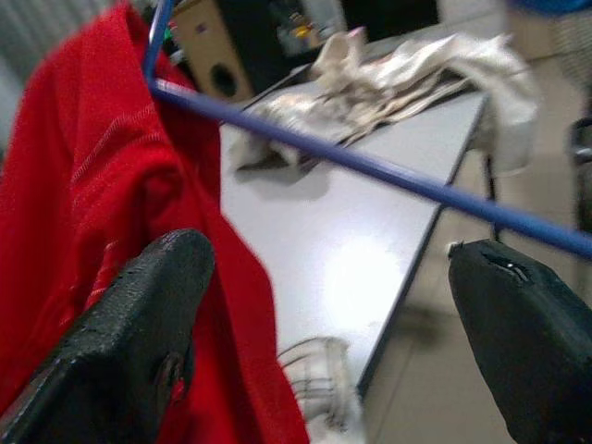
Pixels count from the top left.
Which has the larger depth value, the spot at column 191, row 326 or the spot at column 424, row 108?
(1) the spot at column 191, row 326
(2) the spot at column 424, row 108
Answer: (2) the spot at column 424, row 108
how far away is the spot at column 424, row 108 from the spot at column 493, row 287
(1) 425.3 cm
(2) 221.0 cm
(3) 114.9 cm
(4) 59.7 cm
Answer: (4) 59.7 cm
Looking at this photo, what's the depth of the spot at column 513, row 356?
(1) 4.5 cm
(2) 7.1 cm
Answer: (2) 7.1 cm
How far into the scene is the spot at column 195, row 209, counting from the camera?
(1) 6.3 cm
(2) 13.3 cm
Answer: (2) 13.3 cm
I'm trying to figure out if the spot at column 111, row 60 or the spot at column 410, row 124 is closer to the camera. Which?
(1) the spot at column 111, row 60
(2) the spot at column 410, row 124
Answer: (1) the spot at column 111, row 60
Range to the spot at column 493, row 287?
(1) 3.7 cm
(2) 7.7 cm
Answer: (2) 7.7 cm
Measure the spot at column 513, row 356 to the spot at column 410, row 124, straight line.
(1) 24.4 cm
(2) 55.5 cm
(3) 36.8 cm
Answer: (2) 55.5 cm
Give me the direct distance from the spot at column 111, row 60 to the spot at column 191, row 326.
(1) 12.2 cm
(2) 5.9 cm
(3) 2.9 cm
(4) 1.4 cm
Answer: (1) 12.2 cm
